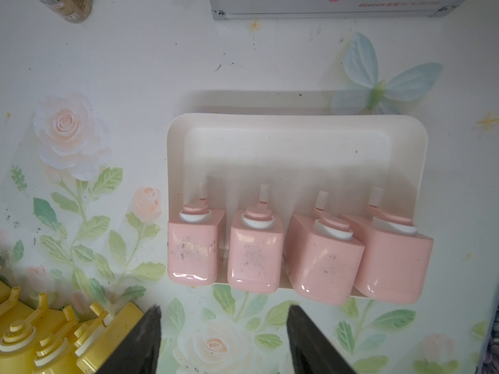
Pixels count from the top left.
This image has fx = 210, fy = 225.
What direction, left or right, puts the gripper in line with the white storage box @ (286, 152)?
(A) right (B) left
A
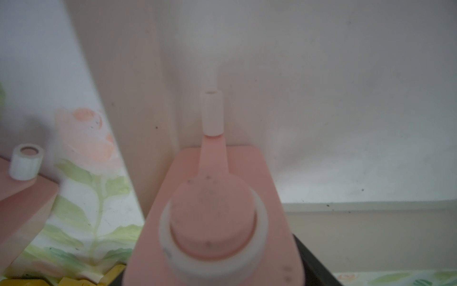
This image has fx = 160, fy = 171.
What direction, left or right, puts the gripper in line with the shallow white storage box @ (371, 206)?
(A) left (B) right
B
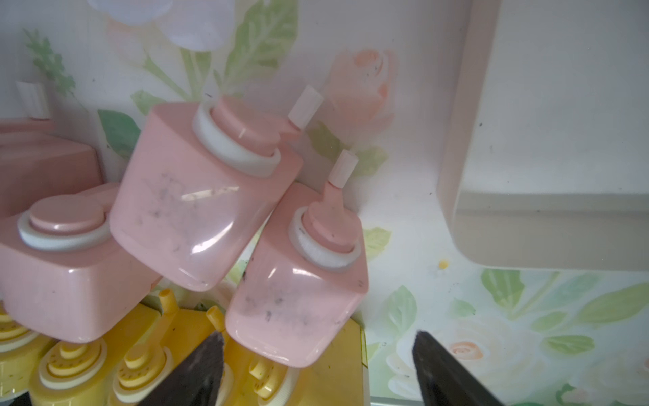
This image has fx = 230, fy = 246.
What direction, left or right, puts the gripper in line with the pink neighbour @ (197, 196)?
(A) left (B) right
A
